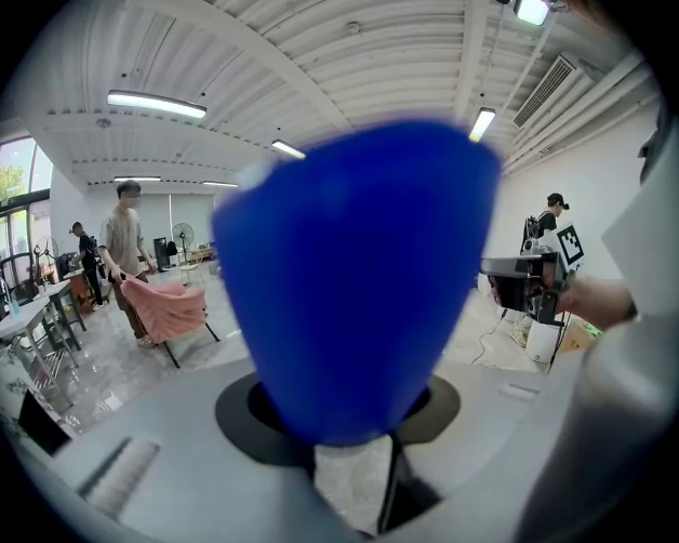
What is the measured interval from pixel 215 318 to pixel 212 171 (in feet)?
13.745

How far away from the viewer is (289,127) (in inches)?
86.06

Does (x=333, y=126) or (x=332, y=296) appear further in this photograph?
(x=333, y=126)

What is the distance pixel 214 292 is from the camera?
8.583ft

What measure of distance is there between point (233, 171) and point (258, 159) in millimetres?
1146

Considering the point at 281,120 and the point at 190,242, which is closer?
the point at 281,120

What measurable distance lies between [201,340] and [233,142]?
3.452 metres

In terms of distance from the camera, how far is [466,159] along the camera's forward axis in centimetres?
5.2

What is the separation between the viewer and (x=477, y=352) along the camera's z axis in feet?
4.536

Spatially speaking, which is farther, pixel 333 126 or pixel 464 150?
pixel 333 126

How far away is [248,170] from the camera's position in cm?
393.9

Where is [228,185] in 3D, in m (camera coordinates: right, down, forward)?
(-3.477, -2.688, 4.144)

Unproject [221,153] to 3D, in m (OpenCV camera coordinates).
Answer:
(-2.624, -2.617, 2.617)

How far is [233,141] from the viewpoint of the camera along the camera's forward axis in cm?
225.9

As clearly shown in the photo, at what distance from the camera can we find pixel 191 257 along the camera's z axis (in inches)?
163.59

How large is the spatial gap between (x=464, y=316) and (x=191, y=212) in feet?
23.922

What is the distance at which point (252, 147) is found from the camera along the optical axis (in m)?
2.683

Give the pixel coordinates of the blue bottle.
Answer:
(354, 275)
